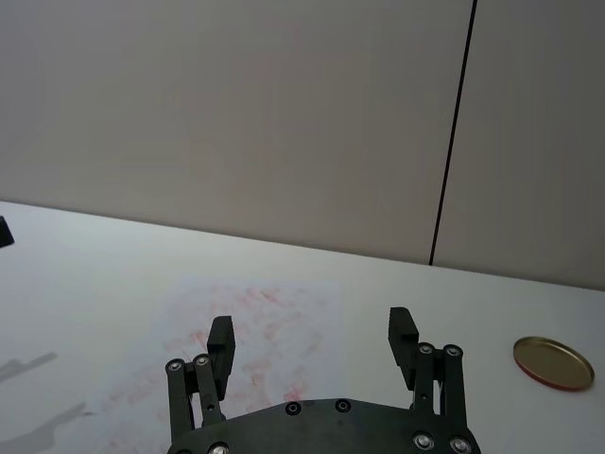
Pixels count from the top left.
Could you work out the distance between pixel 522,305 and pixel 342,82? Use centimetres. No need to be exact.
36 centimetres.
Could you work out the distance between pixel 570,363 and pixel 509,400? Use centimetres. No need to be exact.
9 centimetres.
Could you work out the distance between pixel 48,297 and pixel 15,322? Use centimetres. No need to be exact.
4 centimetres.
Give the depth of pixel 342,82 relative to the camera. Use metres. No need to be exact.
0.48 metres.
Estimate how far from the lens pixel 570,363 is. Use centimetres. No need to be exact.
37 centimetres.
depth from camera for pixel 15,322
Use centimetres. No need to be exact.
39 centimetres.
